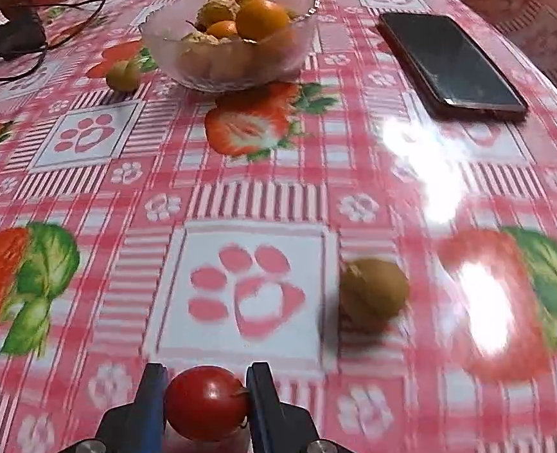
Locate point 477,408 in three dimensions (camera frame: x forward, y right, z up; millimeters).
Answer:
(122, 76, -62)

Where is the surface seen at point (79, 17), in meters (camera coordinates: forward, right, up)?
(0.462, -0.267, 0.313)

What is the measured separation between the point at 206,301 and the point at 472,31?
0.35 metres

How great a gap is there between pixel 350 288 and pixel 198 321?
0.199 ft

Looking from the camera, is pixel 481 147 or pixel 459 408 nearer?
pixel 459 408

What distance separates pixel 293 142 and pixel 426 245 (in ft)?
0.30

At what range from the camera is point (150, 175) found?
210 mm

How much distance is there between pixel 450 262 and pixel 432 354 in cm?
4.4

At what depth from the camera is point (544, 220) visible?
17.4cm

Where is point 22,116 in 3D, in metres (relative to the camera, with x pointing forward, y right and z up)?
(0.280, -0.214, 0.102)

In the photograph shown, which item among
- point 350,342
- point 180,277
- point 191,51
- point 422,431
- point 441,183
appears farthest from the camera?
point 191,51

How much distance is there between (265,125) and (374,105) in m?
0.07

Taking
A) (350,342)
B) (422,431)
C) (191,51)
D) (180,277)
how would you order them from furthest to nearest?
1. (191,51)
2. (180,277)
3. (350,342)
4. (422,431)

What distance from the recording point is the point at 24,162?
0.24 m

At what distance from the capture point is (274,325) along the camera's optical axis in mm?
148

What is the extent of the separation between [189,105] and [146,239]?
0.11 m

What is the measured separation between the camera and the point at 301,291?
0.16m

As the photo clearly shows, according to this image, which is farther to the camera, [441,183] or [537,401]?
[441,183]

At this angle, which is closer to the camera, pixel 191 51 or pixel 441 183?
pixel 441 183

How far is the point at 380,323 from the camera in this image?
0.448ft

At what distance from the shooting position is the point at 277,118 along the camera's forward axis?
0.23 metres

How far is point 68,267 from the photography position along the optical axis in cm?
17.3

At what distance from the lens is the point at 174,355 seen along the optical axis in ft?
0.46
